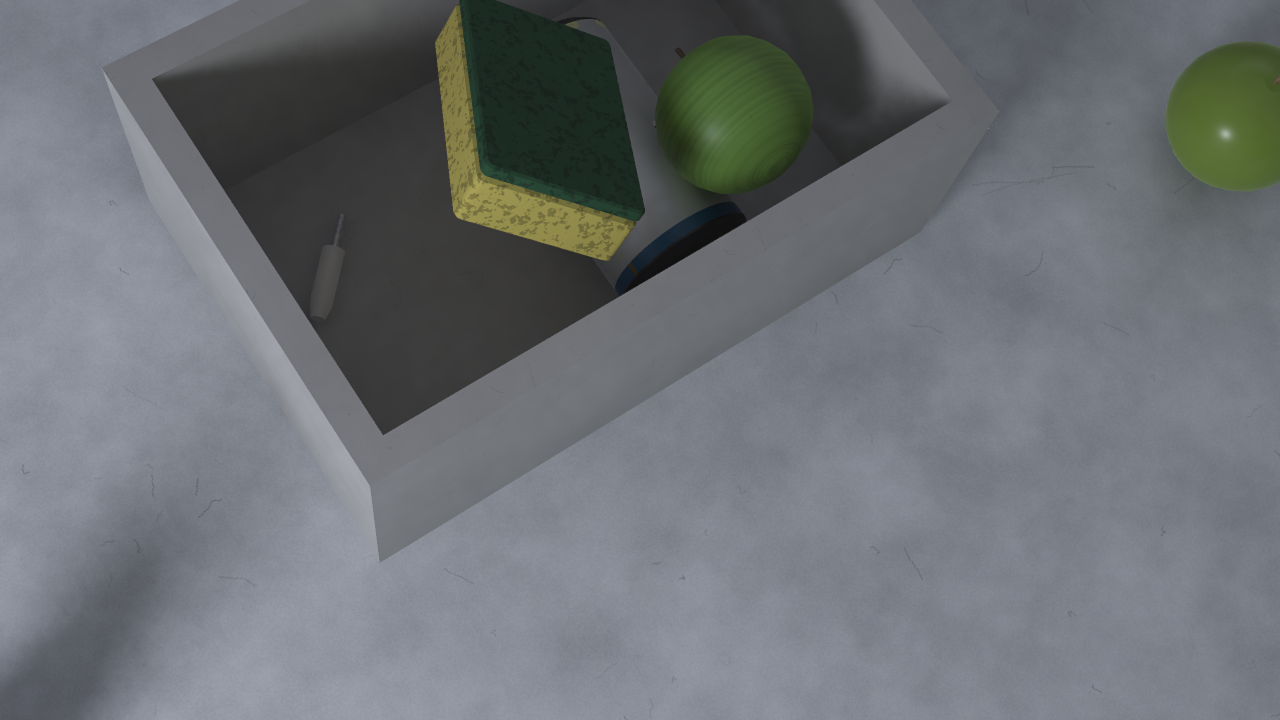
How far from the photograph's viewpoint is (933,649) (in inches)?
29.01

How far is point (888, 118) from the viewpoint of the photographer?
74.8cm

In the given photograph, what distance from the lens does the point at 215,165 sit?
2.445 ft

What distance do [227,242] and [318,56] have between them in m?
0.119

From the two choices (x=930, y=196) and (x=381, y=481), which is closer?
(x=381, y=481)

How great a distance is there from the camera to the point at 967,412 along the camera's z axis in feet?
2.551

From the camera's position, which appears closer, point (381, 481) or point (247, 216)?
point (381, 481)

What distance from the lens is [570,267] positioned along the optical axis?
0.777 meters

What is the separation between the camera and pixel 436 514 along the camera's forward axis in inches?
27.90

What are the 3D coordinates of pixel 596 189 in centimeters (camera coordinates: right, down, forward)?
(-1.7, -6.5, 64.4)

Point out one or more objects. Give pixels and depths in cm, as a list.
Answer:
- sponge (536, 129): 64.9 cm

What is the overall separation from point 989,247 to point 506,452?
26.9 centimetres

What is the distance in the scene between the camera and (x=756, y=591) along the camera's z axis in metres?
0.737

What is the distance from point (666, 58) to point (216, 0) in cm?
21.8

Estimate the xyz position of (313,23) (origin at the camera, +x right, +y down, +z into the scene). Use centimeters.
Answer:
(-13.4, -13.9, 69.3)

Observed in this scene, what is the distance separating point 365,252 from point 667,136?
6.29 inches

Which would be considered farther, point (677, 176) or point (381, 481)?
point (677, 176)

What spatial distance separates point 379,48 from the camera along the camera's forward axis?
74.4cm
